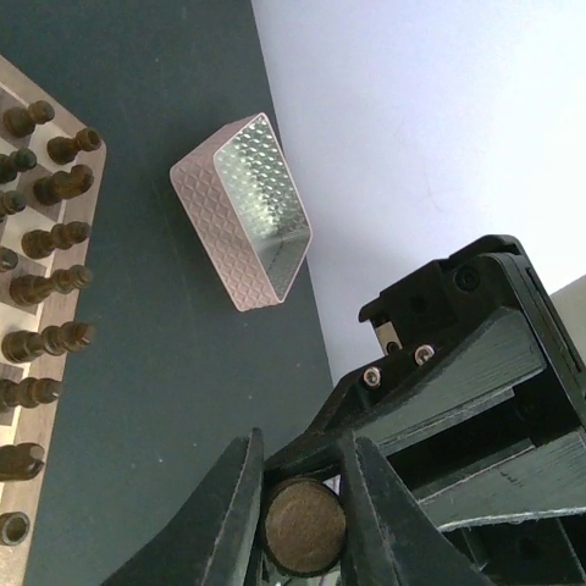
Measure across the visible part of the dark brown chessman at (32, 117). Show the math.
True span ≈ 2.9 cm
Opposite edges: (5, 125), (54, 112)
Apparent span = √((54 − 5)² + (125 − 112)²) = 51 px
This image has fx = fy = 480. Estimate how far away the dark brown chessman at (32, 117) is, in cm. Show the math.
Distance from the camera = focal length × true span / apparent span = 480 × 2.9 / 51 = 27.3 cm
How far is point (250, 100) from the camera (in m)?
0.658
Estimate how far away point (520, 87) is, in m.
0.662
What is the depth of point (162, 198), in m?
0.435
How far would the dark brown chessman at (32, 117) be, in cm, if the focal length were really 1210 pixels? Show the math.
Distance from the camera = focal length × true span / apparent span = 1210 × 2.9 / 51 = 68.8 cm
